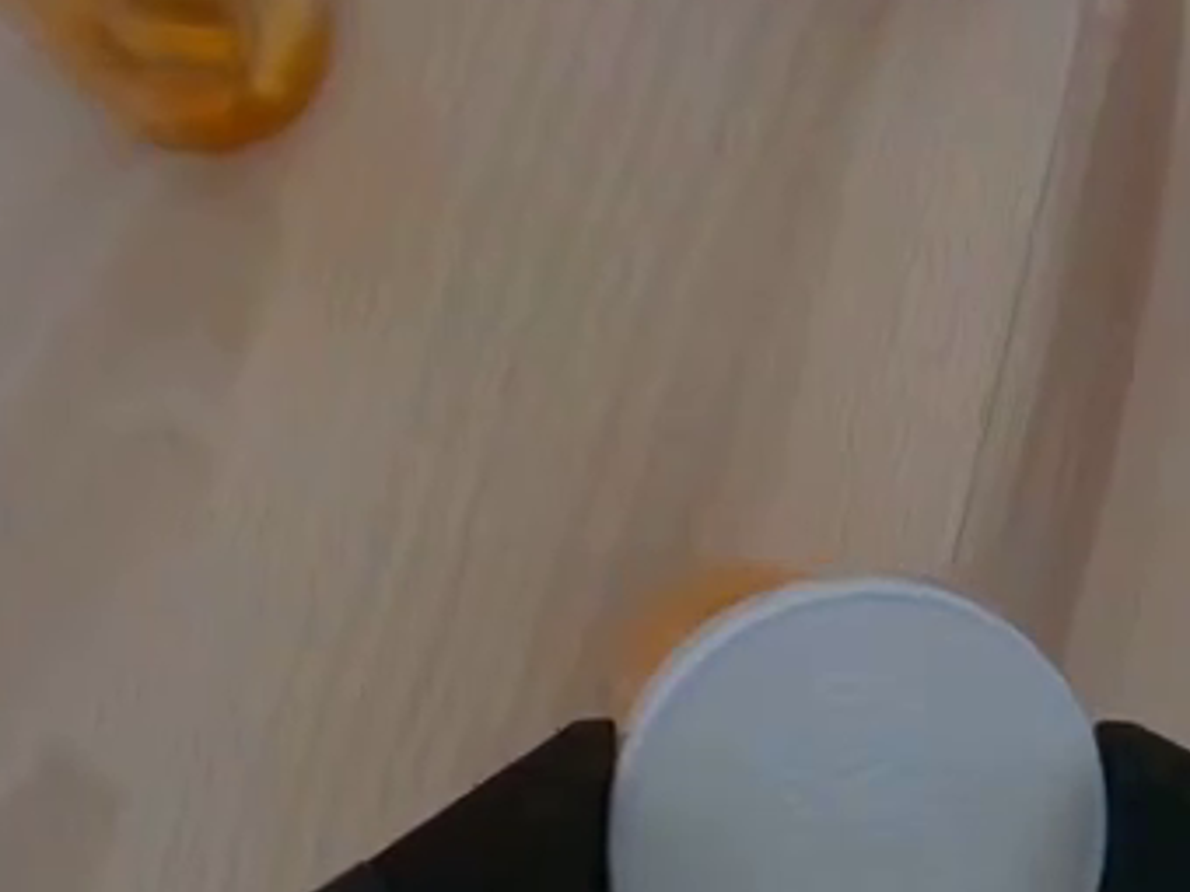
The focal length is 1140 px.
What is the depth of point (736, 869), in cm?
9.6
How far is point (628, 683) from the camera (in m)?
0.177
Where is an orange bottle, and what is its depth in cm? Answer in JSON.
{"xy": [183, 29], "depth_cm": 14.7}
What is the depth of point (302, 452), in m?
0.173
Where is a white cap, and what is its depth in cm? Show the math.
Position in the image: (862, 788)
Edges: (610, 834), (1104, 834)
Span in pixels = 1104 - 610 = 494 px
Actual span ~ 4.3 cm
Distance from the camera = focal length * actual span / span in pixels = 1140 * 4.3 / 494 = 9.9 cm
